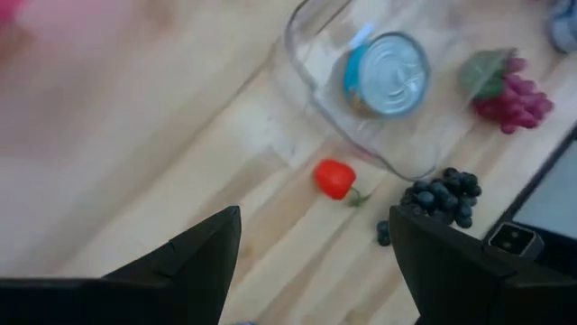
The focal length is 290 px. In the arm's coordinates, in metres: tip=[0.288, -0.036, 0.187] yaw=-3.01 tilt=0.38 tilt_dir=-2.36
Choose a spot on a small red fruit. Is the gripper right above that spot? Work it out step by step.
Small red fruit: pixel (335, 177)
Where the gripper would land: (241, 161)
Error right in the picture ~ 0.093 m
Error up in the picture ~ -0.016 m
Picture right, in the arm's axes = (cos(yaw), sin(yaw)) = (cos(-3.01), sin(-3.01)) = (-0.991, -0.131)
Picture up, in the arm's axes = (-sin(yaw), cos(yaw)) = (0.131, -0.991)
Move = error right * picture right + error up * picture up = 0.093 * (-0.991, -0.131) + (-0.016) * (0.131, -0.991) = (-0.094, 0.004) m
New position = tip + move = (0.288, -0.036) + (-0.094, 0.004) = (0.194, -0.032) m
Length of the move = sqrt((-0.094)**2 + 0.004**2) = 0.094 m
Lined up (within 0.02 m)? 0.094 >= 0.02, so no
